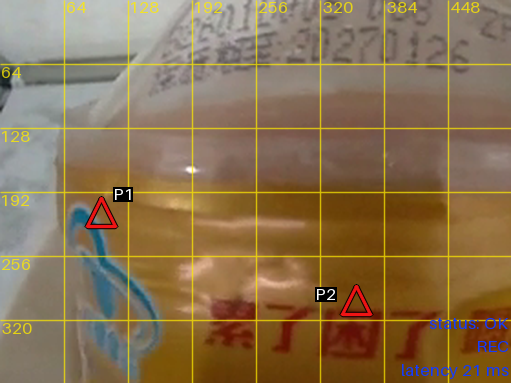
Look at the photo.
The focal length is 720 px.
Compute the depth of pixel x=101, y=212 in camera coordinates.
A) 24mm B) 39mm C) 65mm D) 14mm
C) 65mm

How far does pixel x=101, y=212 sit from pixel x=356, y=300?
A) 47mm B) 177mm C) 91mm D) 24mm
D) 24mm

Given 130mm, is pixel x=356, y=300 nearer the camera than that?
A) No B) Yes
B) Yes

